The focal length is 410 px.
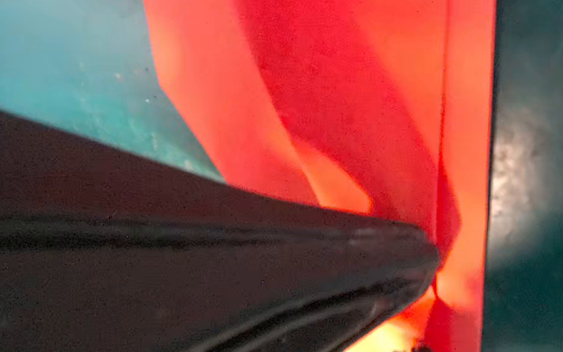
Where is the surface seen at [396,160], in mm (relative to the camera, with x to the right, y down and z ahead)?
(25, -3, 85)

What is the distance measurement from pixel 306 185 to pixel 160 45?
2.35 inches

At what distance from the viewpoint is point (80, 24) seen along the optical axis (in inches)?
6.22

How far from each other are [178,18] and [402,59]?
0.071 m

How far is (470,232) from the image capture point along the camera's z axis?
3.04 inches

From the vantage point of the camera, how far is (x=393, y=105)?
81 mm

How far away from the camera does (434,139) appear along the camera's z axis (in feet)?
0.252

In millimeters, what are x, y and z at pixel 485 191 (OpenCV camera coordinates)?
(39, 3, 72)

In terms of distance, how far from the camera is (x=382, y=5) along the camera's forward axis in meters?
0.075

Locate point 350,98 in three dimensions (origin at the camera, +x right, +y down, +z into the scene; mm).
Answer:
(15, -16, 89)

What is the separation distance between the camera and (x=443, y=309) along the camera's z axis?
8.9 cm

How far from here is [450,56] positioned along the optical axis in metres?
0.069

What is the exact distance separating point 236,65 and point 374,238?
2.39 inches

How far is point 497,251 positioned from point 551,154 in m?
0.023

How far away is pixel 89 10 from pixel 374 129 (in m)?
0.110

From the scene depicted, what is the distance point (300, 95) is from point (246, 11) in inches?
0.89

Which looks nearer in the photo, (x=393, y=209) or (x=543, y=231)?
(x=543, y=231)

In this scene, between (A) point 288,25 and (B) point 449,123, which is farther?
(A) point 288,25

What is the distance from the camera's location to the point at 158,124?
148 millimetres

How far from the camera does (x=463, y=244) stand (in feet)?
0.261
